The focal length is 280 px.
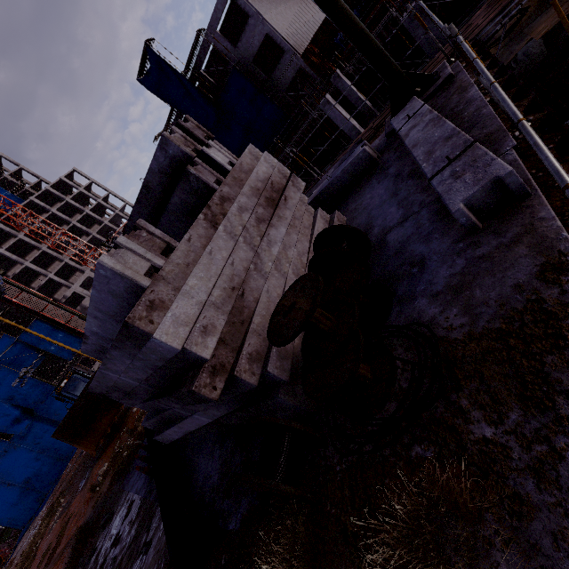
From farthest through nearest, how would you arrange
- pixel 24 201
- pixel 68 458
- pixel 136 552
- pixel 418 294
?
pixel 24 201, pixel 68 458, pixel 136 552, pixel 418 294

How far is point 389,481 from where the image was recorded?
2.29 m

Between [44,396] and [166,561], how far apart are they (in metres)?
53.0

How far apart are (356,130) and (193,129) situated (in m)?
14.0

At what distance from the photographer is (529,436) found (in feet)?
5.76

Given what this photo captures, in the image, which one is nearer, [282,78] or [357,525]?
[357,525]

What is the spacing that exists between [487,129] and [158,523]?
842 centimetres

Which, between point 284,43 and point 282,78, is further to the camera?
point 282,78

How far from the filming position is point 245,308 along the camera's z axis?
359 centimetres

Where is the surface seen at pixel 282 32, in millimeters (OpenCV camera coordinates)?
(-206, -23367, 26375)

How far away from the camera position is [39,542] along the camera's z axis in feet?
58.8

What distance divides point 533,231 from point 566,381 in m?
1.33

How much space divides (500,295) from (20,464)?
189 feet

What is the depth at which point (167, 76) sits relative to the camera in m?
28.8

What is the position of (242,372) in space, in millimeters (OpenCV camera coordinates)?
(-459, 952, 3092)

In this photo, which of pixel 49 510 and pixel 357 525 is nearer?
pixel 357 525

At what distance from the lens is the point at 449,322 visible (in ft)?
8.66

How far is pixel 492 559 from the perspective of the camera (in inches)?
63.1

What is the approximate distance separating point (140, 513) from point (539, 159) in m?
9.57

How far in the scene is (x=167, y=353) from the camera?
3.00 m

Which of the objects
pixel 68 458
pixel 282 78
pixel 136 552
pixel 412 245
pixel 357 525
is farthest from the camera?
pixel 68 458

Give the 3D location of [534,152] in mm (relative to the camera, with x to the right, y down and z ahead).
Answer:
(2634, -1389, 2994)

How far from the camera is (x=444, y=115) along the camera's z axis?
16.1ft
